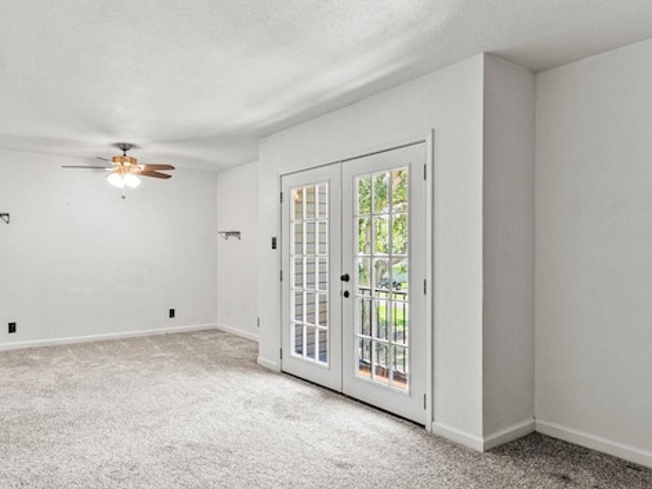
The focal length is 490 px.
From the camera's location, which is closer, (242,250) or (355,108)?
(355,108)

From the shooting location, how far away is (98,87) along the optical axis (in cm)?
357

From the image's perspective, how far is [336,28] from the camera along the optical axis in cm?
274

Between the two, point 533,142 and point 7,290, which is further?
point 7,290

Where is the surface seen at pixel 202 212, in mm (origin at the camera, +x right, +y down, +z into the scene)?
(-1907, -494, 7335)

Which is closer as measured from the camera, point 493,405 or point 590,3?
point 590,3

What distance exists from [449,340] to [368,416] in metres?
0.88

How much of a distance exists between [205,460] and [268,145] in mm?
3260

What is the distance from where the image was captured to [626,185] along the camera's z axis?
3094mm

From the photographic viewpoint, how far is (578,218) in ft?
10.8

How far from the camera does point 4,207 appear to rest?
223 inches

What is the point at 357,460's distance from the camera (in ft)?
9.42

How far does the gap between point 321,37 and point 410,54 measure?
61cm

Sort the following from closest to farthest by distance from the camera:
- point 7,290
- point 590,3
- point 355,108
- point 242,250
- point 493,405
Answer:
point 590,3 → point 493,405 → point 355,108 → point 7,290 → point 242,250

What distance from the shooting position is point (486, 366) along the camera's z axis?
124 inches

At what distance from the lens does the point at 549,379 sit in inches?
134

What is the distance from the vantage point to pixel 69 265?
6.13 m

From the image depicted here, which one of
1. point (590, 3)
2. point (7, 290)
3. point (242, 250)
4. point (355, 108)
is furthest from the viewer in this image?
point (242, 250)

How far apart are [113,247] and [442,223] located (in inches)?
191

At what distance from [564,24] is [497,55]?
47 cm

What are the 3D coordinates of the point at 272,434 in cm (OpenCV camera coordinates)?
(-37, 130, 324)

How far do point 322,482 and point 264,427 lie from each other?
89 cm

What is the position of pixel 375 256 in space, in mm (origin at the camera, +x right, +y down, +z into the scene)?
(379, 98, 3891)
